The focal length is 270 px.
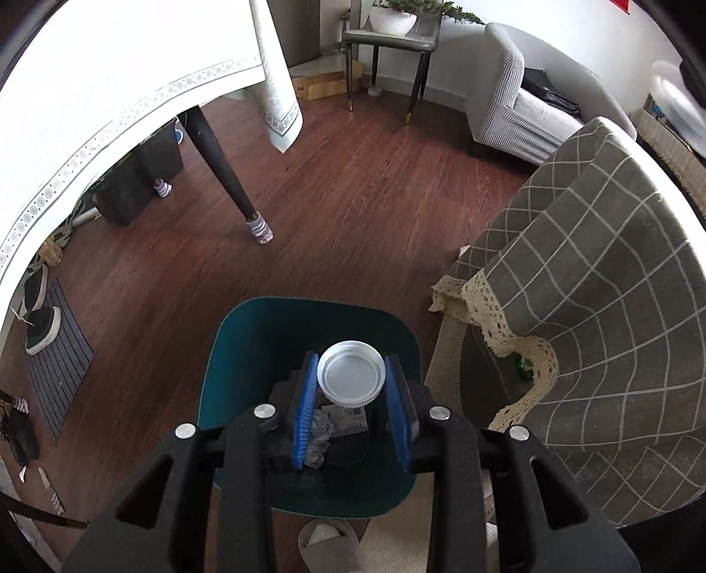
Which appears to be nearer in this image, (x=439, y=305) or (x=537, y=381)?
(x=537, y=381)

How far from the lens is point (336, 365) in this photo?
4.94 inches

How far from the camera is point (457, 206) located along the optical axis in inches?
31.58

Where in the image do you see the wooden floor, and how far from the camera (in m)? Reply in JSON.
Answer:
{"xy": [353, 185], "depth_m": 0.824}

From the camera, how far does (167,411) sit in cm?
46.3

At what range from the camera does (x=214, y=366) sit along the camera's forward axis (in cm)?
26.1

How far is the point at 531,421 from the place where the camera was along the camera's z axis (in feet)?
0.558

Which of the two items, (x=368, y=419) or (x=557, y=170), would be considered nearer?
(x=557, y=170)

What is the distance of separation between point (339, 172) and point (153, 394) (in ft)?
2.828

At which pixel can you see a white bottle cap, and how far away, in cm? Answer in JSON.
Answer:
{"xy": [351, 375], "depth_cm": 12.3}

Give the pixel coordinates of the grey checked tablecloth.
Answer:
(608, 308)

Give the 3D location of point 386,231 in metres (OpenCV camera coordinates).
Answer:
(0.099, -0.169, 0.731)

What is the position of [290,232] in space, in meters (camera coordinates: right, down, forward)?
(-0.164, -0.162, 0.716)

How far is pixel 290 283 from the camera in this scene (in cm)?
63.7

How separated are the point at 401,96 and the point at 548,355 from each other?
66.03 inches

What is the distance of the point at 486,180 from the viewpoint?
89.8 centimetres

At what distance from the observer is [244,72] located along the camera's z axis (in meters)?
0.257

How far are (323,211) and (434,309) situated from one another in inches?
16.36

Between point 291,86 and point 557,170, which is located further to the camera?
point 291,86

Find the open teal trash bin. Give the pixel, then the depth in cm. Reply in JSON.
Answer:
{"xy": [247, 352], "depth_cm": 33.9}

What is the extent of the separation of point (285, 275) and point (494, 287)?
50.9cm
